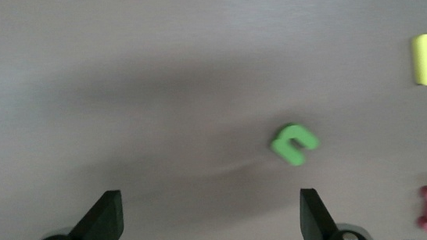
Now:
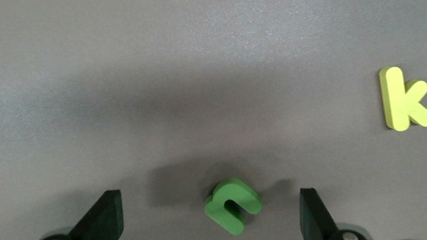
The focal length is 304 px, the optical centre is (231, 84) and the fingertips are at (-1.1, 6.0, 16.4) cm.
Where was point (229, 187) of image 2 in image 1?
[292, 128]
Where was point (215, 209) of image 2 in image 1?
[281, 144]
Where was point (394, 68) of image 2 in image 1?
[425, 35]
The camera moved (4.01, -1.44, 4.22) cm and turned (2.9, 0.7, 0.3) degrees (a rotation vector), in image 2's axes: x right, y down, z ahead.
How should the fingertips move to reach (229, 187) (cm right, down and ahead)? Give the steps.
Match in image 1: (292, 128)
Lens distortion: small
With the camera's turn undone = (292, 128) rotated by (-2.9, -0.7, -0.3) degrees = (289, 143)
Shift in x = 289 - 229 = 60 px
Pixels from centre = 289 - 231 = 58 px
Depth = (focal length * move right - pixels from centre * move ahead) / shift = (304 * 4.01 - 58 * 4.22) / 60 = (1219.04 - 244.76) / 60 = 974.28 / 60 = 16.2 cm
Right of the camera = (x - centre x) * depth / focal length = (229 - 231) * 16.2 / 304 = -0.1 cm
Down from the camera = (y - centre y) * depth / focal length = (187 - 84) * 16.2 / 304 = 5.5 cm
Offset = (right, down, depth) - fingertips = (-0.1, 5.5, 16.2) - (-1.1, 6.0, 16.4) = (1.0, -0.5, -0.2) cm
Is that point where the fingertips would close? yes
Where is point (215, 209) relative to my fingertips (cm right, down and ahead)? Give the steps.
Match in image 1: (281, 144)
Lens distortion: small
With the camera's turn undone = (281, 144) rotated by (-2.9, -0.7, -0.3) degrees = (278, 160)
Shift in x = 278 - 215 = 63 px
Pixels from centre = 278 - 231 = 47 px
Depth = (focal length * move right - pixels from centre * move ahead) / shift = (304 * 4.01 - 47 * 4.22) / 63 = (1219.04 - 198.34) / 63 = 1020.7 / 63 = 16.2 cm
Right of the camera = (x - centre x) * depth / focal length = (215 - 231) * 16.2 / 304 = -0.9 cm
Down from the camera = (y - centre y) * depth / focal length = (209 - 84) * 16.2 / 304 = 6.7 cm
Offset = (right, down, depth) - fingertips = (-0.9, 6.7, 16.2) - (-1.1, 6.0, 16.4) = (0.2, 0.7, -0.2) cm
Is that point where the fingertips would close? yes
